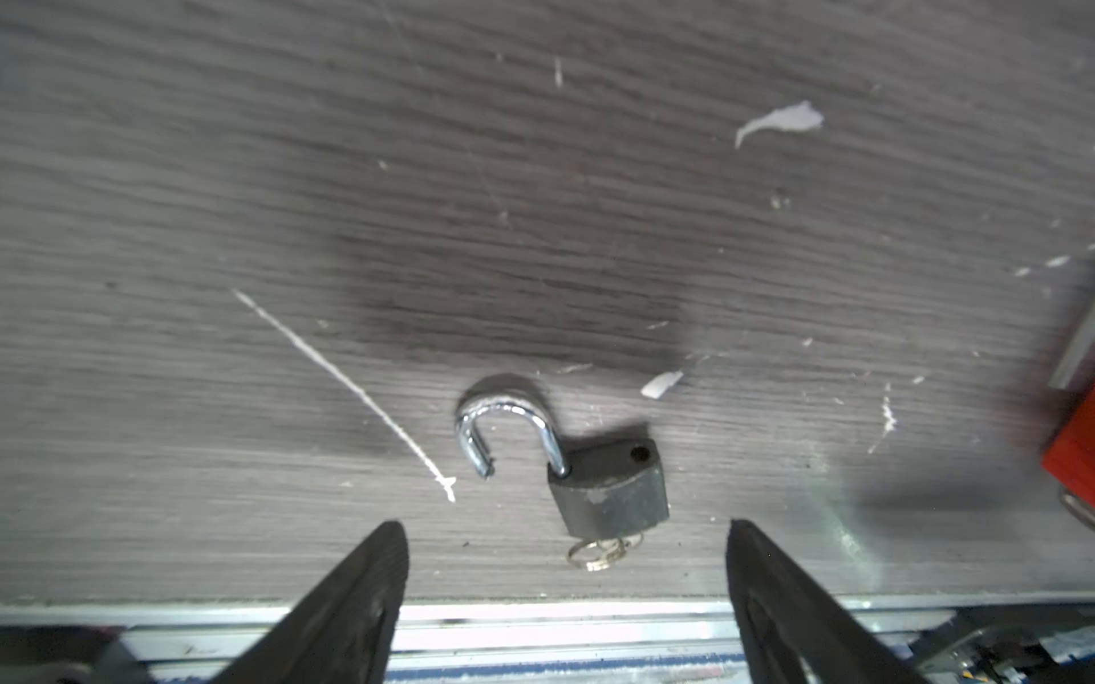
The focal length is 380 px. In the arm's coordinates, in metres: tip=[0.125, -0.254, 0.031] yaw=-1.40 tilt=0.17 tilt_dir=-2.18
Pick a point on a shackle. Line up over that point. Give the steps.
Shackle: pixel (515, 402)
Spot straight below the gripper: (551, 487)
Gap right in the image ≈ -0.008 m
Gap up in the image ≈ 0.025 m
Image right, in the arm's axes = (cos(yaw), sin(yaw)) = (cos(-1.40), sin(-1.40)) = (0.170, -0.985)
Image up, in the arm's axes = (-sin(yaw), cos(yaw)) = (0.985, 0.170)
Move = gap right × image right + gap up × image up = -0.008 × (0.170, -0.985) + 0.025 × (0.985, 0.170) = (0.023, 0.012) m
Target = tip + move = (0.125, -0.254) + (0.023, 0.012) = (0.148, -0.242) m
Distance to move = √(0.023² + 0.012²) = 0.026 m
Lined up before the move (within 0.02 m)? 0.026 ≥ 0.02, so no
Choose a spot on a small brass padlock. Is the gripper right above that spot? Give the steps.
Small brass padlock: pixel (606, 483)
Spot straight below the gripper: (551, 487)
Gap right in the image ≈ 0.015 m
Gap up in the image ≈ 0.004 m
Image right, in the arm's axes = (cos(yaw), sin(yaw)) = (cos(-1.40), sin(-1.40)) = (0.170, -0.985)
Image up, in the arm's axes = (-sin(yaw), cos(yaw)) = (0.985, 0.170)
Move = gap right × image right + gap up × image up = 0.015 × (0.170, -0.985) + 0.004 × (0.985, 0.170) = (0.006, -0.014) m
Target = tip + move = (0.125, -0.254) + (0.006, -0.014) = (0.131, -0.268) m
Distance to move = √(0.006² + (-0.014)²) = 0.015 m
Lined up (within 0.02 m)? 0.015 < 0.02, so yes
